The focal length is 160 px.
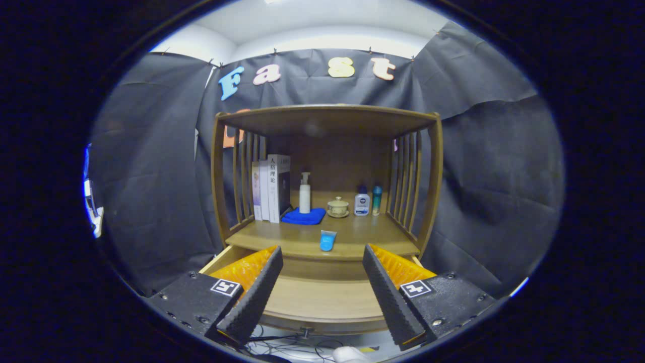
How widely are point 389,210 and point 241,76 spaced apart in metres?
1.514

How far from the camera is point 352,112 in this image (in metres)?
0.328

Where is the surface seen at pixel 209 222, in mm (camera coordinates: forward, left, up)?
(1034, 960, -356)

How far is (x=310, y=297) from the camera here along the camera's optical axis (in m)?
0.307

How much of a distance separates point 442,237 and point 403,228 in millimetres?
525

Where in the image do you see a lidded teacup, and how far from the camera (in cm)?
(337,206), 61.1 cm

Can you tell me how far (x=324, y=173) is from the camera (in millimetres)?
667

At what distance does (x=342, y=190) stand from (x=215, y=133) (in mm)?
527

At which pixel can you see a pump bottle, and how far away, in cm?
[305,193], 64.3 cm

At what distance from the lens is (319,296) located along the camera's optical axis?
0.313m

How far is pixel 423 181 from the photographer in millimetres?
886

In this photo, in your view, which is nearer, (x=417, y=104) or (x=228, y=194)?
(x=417, y=104)

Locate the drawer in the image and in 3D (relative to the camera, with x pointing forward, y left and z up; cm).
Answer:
(323, 300), at (30.0, 0.9, -33.1)

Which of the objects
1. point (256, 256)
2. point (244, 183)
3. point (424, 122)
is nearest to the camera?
point (256, 256)

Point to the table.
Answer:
[352,234]

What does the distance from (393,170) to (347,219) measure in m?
0.285

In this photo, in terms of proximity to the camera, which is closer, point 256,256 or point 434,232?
point 256,256

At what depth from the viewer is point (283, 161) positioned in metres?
0.589

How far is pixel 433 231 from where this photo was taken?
813 millimetres

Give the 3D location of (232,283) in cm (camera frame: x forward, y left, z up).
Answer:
(6.4, 5.5, -6.6)

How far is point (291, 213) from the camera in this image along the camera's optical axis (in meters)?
0.599

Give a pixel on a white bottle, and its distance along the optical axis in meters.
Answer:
(362, 201), 0.638 meters

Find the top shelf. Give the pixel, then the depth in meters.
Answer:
(327, 117), 0.376 meters
